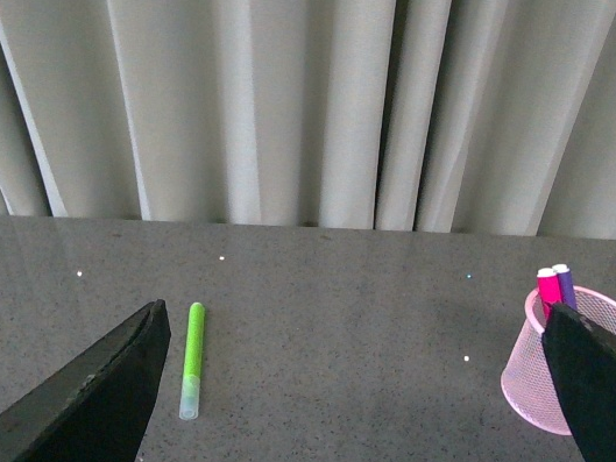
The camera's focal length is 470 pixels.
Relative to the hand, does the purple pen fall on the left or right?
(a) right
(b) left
a
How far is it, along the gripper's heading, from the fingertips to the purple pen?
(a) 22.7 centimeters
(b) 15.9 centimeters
a
